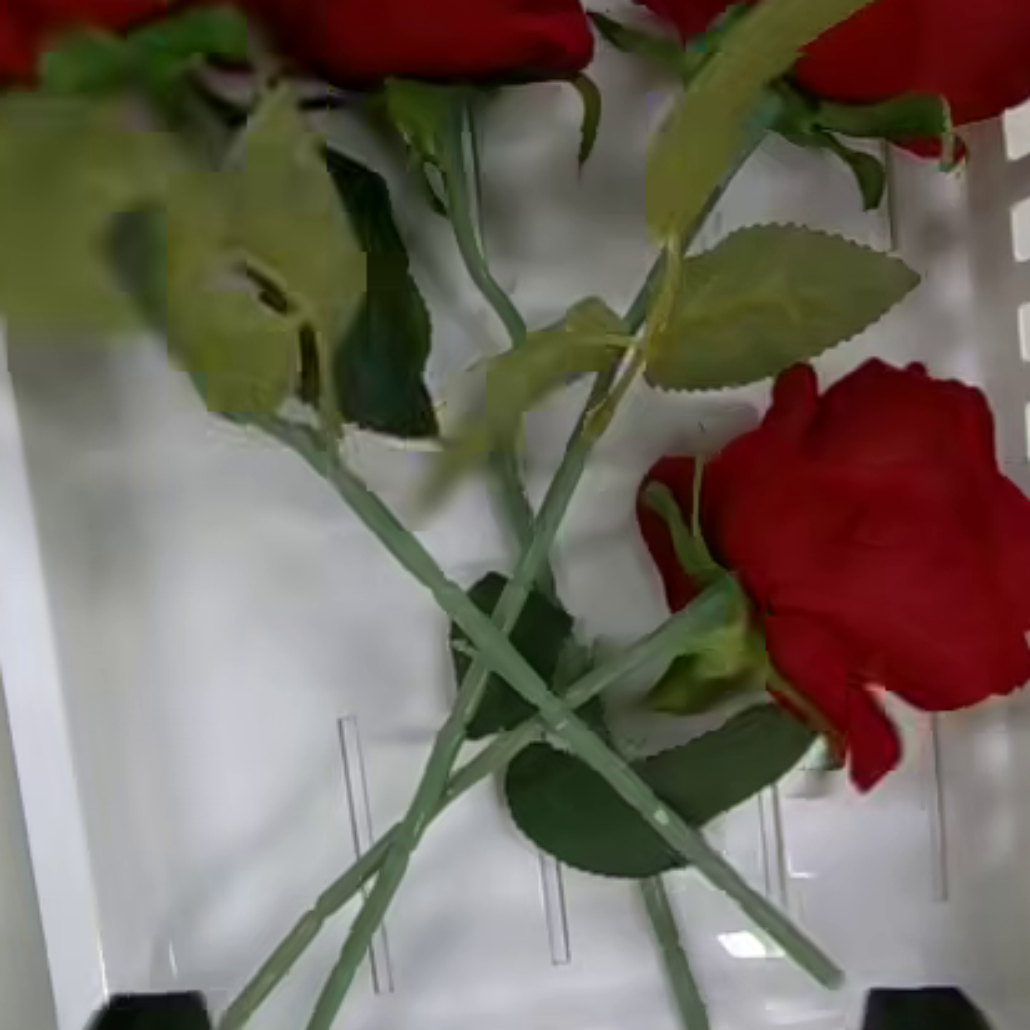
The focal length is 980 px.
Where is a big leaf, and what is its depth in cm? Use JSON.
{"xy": [756, 300], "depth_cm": 18.8}
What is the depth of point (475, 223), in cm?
23.4
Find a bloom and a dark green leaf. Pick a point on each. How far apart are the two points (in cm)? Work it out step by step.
Bloom: pixel (881, 522), depth ≈ 19.6 cm
Dark green leaf: pixel (382, 362), depth ≈ 21.6 cm
Offset in the image plane ≈ 10.8 cm
Depth offset = 21.6 − 19.6 = 2.0 cm
Distance = √(offset in the image plane² + depth offset²) = √(10.8² + 2.0²) = 11.0 cm
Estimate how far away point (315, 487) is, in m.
0.25
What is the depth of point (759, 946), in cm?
26.2
